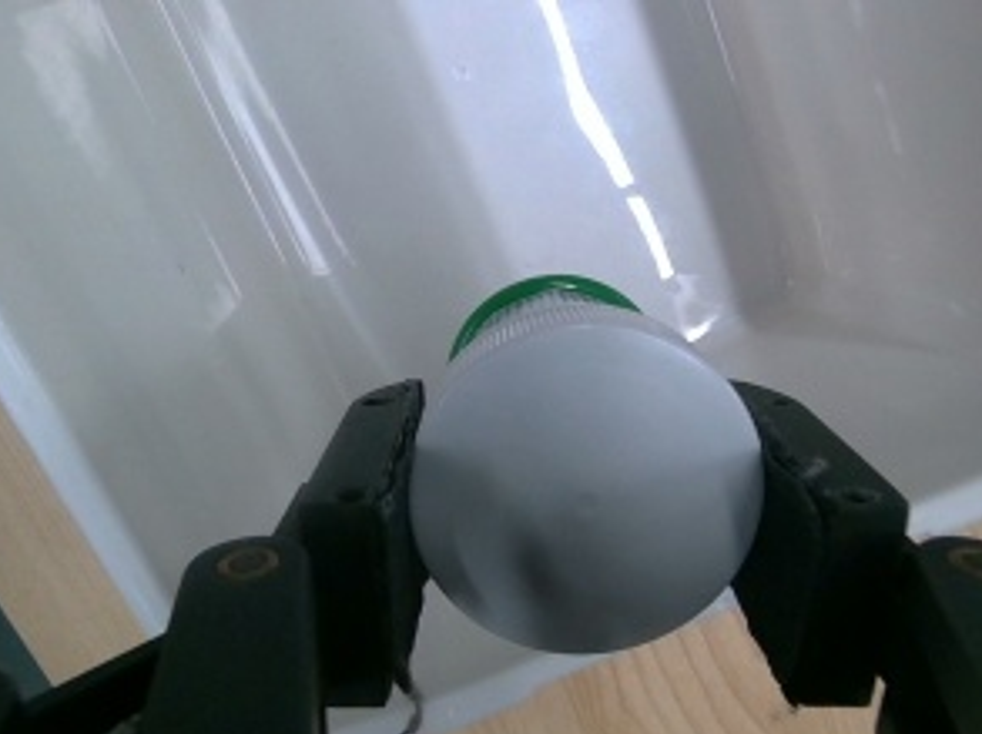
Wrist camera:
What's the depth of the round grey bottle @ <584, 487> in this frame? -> 83 millimeters.
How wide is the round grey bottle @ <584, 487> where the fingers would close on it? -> 40 millimeters.
